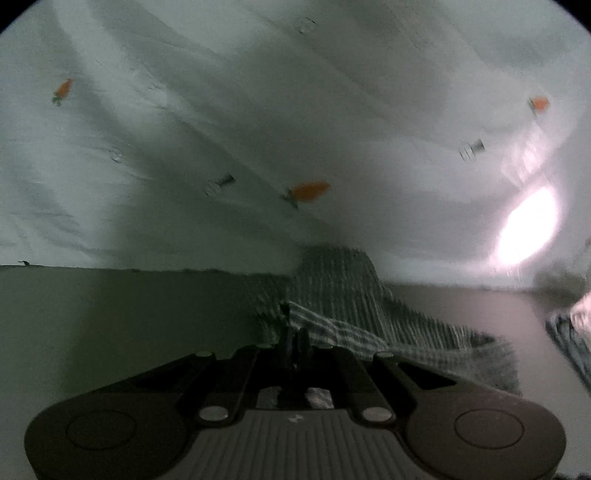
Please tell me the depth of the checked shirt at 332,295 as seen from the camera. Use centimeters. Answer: It's about 41 centimeters away.
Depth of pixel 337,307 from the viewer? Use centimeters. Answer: I'd say 39 centimeters.
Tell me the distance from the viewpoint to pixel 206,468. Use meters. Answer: That's 0.04 meters.
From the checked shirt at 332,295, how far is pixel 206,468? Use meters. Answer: Around 0.37 meters.
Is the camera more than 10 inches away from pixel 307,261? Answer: yes
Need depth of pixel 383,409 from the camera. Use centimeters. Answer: Its depth is about 6 centimeters.
